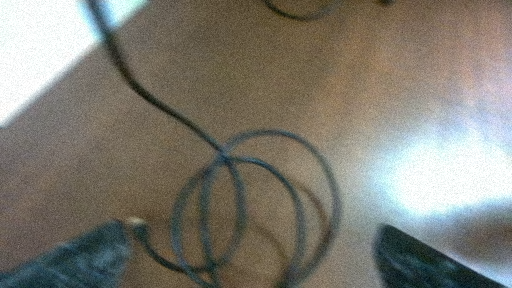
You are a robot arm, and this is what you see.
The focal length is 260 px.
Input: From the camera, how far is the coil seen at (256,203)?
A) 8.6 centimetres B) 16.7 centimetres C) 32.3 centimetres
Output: C
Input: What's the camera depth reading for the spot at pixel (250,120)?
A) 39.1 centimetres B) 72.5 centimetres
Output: A
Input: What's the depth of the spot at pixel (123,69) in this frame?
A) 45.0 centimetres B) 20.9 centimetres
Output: A
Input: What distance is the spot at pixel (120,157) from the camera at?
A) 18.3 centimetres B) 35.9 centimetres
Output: B
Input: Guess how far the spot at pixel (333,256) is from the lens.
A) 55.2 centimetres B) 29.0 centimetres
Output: B
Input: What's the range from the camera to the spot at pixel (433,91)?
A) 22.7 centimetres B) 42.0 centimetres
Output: B
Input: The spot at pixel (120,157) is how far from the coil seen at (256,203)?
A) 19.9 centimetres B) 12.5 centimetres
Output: A
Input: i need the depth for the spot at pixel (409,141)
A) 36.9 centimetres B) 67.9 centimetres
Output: A
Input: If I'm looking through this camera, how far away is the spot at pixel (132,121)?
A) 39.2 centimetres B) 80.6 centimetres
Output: A
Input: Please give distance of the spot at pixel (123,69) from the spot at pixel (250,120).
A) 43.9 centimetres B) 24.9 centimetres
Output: B
